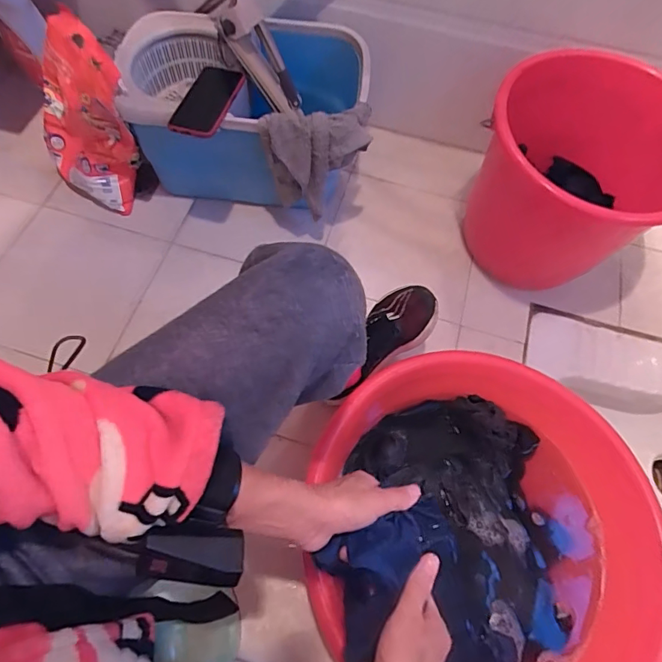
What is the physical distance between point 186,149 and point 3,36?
0.631 metres

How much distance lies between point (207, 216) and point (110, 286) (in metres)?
0.255

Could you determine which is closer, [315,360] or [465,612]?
[315,360]

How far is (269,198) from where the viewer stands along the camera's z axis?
38.49 inches

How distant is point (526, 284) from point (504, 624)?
1.890ft

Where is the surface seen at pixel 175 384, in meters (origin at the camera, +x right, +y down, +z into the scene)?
(-0.120, 0.040, 0.359)

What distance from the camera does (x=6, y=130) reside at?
103.7cm

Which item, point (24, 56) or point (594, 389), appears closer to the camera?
point (594, 389)

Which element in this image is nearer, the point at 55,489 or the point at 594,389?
the point at 55,489

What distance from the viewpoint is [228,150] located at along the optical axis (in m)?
0.840

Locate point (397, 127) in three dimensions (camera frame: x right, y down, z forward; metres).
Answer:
(0.157, -0.490, 1.078)

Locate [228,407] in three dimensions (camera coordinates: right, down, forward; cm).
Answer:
(-8.3, 6.0, 37.6)

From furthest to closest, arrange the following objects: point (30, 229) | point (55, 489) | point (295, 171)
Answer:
point (30, 229) > point (295, 171) > point (55, 489)

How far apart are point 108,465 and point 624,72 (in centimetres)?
92.3

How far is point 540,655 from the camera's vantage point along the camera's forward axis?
2.150 feet

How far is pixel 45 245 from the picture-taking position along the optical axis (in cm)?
99.7

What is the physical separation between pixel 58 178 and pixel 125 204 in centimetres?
17.6

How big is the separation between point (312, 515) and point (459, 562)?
0.399 meters

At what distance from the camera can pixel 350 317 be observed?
380 millimetres

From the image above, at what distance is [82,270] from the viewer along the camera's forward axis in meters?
0.984

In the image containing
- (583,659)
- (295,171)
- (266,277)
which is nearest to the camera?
(266,277)

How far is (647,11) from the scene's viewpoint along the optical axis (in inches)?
29.63

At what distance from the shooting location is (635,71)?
2.418ft
